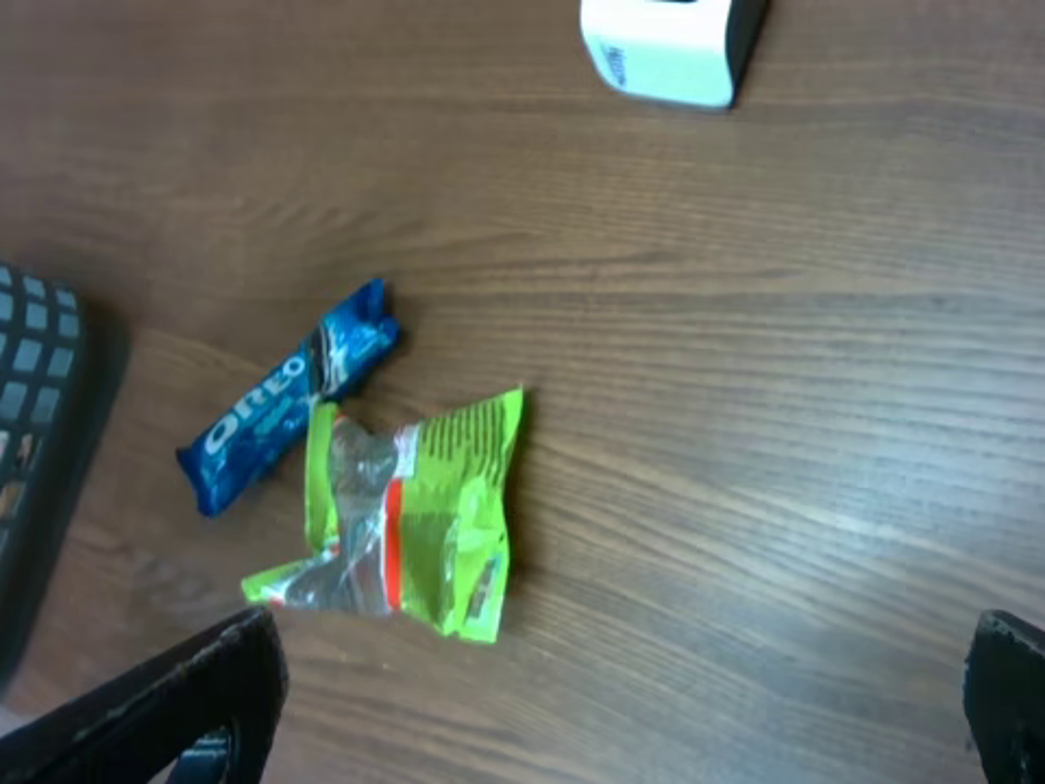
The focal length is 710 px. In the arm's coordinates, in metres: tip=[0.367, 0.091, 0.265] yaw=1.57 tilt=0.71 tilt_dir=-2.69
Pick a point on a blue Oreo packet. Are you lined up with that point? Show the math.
Blue Oreo packet: at (242, 445)
Where the gripper would land if it went straight down: (821, 566)
Gap right in the image ≈ -0.360 m
Gap up in the image ≈ 0.071 m
Image right, in the arm's axes = (cos(yaw), sin(yaw)) = (cos(1.57), sin(1.57)) = (0.001, 1.000)
Image up, in the arm's axes = (-sin(yaw), cos(yaw)) = (-1.000, 0.001)
Move = gap right × image right + gap up × image up = -0.360 × (0.001, 1.000) + 0.071 × (-1.000, 0.001) = (-0.071, -0.360) m
Target = tip + move = (0.367, 0.091) + (-0.071, -0.360) = (0.296, -0.269) m
Length of the move = √((-0.071)² + (-0.360)²) = 0.367 m
Lined up (within 0.02 m)? 0.367 ≥ 0.02, so no
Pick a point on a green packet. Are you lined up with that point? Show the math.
Green packet: at (406, 510)
Where the gripper would land if it went straight down: (821, 566)
Gap right in the image ≈ -0.206 m
Gap up in the image ≈ 0.027 m
Image right, in the arm's axes = (cos(yaw), sin(yaw)) = (cos(1.57), sin(1.57)) = (0.001, 1.000)
Image up, in the arm's axes = (-sin(yaw), cos(yaw)) = (-1.000, 0.001)
Move = gap right × image right + gap up × image up = -0.206 × (0.001, 1.000) + 0.027 × (-1.000, 0.001) = (-0.027, -0.206) m
Target = tip + move = (0.367, 0.091) + (-0.027, -0.206) = (0.340, -0.115) m
Length of the move = √((-0.027)² + (-0.206)²) = 0.208 m
Lined up (within 0.02 m)? 0.208 ≥ 0.02, so no
